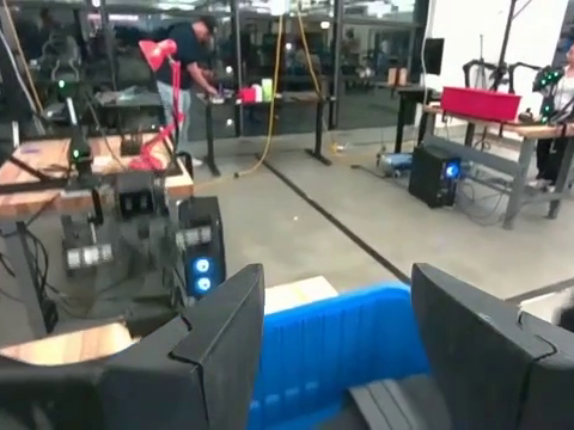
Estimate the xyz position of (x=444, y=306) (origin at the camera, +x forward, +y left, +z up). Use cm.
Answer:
(8.5, -3.5, -2.1)

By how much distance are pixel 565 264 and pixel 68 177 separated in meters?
3.158

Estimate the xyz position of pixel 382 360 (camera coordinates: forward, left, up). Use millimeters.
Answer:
(639, -158, -241)

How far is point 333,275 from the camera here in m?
2.598

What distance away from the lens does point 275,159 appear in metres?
4.984

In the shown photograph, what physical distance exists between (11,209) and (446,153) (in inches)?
129.80

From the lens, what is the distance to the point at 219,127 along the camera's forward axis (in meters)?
4.926

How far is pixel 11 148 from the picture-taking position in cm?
198.0

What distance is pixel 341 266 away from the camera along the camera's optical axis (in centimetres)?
269.2

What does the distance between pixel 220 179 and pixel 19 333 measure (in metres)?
2.553

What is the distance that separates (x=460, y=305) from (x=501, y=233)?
11.677 feet

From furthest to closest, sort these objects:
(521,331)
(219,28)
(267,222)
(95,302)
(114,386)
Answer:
1. (219,28)
2. (267,222)
3. (95,302)
4. (521,331)
5. (114,386)

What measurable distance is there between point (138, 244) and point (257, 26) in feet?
15.713

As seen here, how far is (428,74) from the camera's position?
162.77 inches

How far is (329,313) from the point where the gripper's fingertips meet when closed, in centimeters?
48.7

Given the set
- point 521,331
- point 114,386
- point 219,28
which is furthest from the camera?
point 219,28

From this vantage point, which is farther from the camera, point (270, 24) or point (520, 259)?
point (270, 24)

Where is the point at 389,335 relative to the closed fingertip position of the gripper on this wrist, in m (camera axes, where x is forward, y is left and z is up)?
(0.513, -0.148, -0.176)

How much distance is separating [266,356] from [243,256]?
2280 mm

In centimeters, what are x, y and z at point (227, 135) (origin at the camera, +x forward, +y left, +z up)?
(497.8, 73.8, 100.5)

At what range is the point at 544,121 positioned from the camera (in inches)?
125.15

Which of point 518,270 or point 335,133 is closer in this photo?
point 518,270

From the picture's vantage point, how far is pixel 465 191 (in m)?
3.706

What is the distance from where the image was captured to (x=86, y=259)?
0.468 meters

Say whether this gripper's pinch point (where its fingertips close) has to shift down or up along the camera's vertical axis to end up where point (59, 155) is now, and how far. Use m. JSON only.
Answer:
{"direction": "up", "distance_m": 0.306}

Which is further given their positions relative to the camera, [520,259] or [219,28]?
[219,28]

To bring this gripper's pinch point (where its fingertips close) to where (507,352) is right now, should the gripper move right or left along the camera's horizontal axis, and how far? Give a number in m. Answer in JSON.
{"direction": "right", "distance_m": 0.020}
